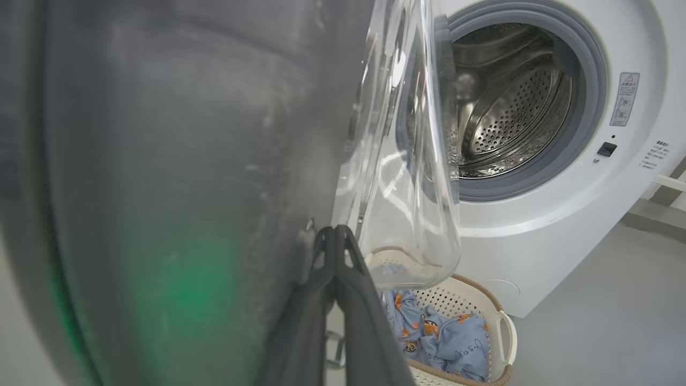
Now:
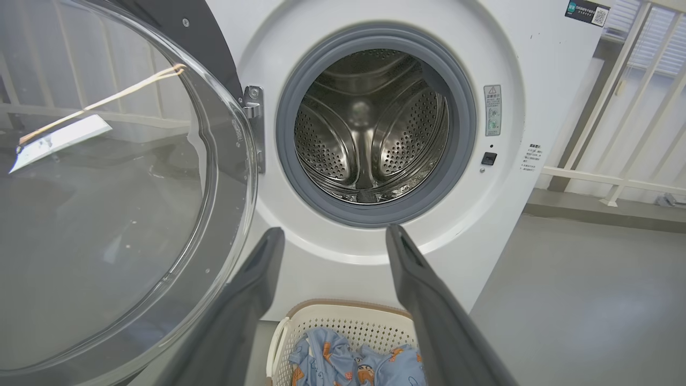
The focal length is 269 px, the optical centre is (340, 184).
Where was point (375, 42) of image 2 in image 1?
[515, 15]
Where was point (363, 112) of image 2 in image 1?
[466, 85]
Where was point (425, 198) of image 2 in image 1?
[525, 180]
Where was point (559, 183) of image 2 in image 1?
[666, 195]
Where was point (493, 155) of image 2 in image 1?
[612, 147]
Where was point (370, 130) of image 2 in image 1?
[470, 104]
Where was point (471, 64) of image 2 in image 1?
[613, 47]
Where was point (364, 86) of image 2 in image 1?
[474, 58]
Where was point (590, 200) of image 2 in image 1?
out of view
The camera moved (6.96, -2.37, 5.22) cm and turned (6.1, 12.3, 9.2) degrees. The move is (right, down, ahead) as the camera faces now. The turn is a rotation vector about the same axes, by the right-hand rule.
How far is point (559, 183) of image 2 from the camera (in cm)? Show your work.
In image 1: (666, 195)
Lens distortion: too large to triangulate
Estimated depth ≈ 137.4 cm
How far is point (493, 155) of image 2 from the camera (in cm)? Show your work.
In image 1: (612, 147)
Lens distortion: too large to triangulate
Estimated depth ≈ 43.8 cm
